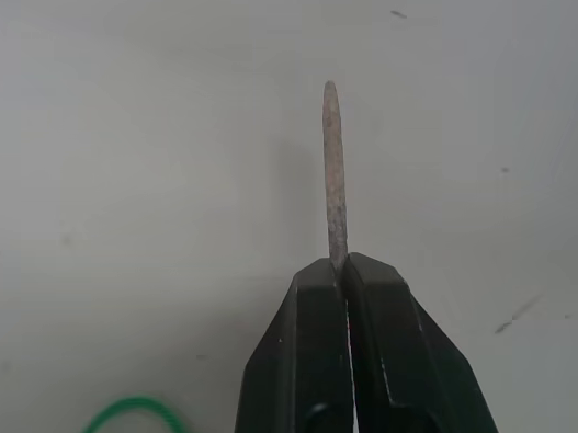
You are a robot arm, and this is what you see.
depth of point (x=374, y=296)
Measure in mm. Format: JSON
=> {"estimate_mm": 73}
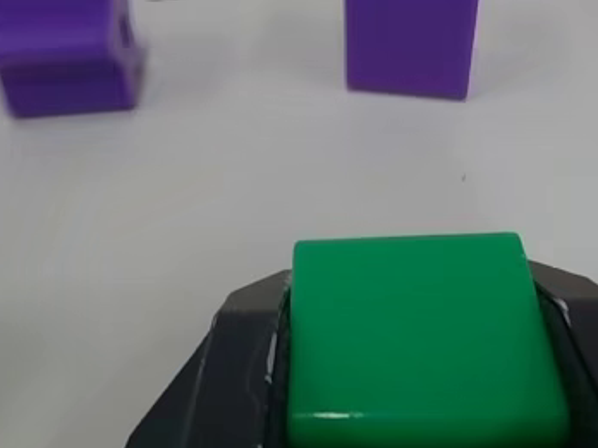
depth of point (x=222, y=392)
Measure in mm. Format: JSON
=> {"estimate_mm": 63}
